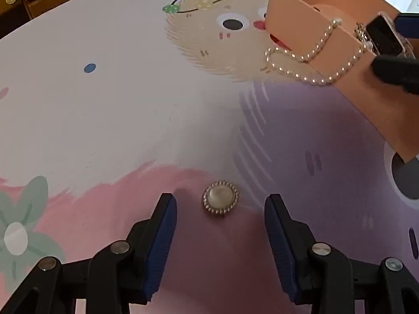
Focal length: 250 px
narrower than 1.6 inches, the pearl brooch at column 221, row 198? yes
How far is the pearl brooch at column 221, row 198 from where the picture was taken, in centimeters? ~13 centimeters
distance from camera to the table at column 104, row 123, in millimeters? ~150 millimeters
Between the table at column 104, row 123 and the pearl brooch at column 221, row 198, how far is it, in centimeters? ~9 centimeters
